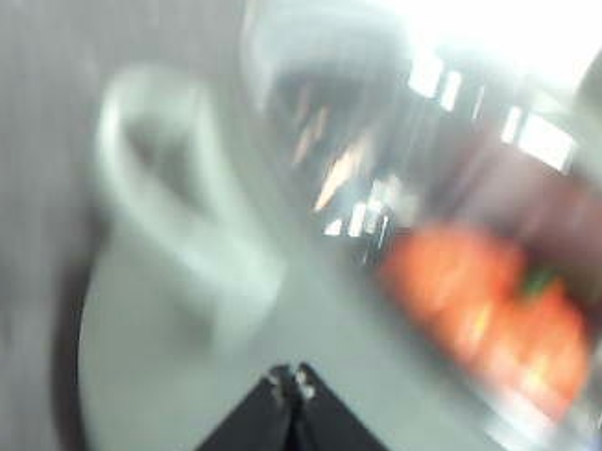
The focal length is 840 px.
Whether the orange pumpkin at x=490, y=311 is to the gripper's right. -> Yes
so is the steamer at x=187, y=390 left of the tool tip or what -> Yes
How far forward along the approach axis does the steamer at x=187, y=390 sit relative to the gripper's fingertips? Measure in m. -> 0.082
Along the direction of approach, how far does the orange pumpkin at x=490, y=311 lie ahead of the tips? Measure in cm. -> 14.4
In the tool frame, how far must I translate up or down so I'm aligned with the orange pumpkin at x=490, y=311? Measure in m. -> 0.058 down
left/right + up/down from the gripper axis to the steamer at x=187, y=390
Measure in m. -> 0.028 left / 0.051 down
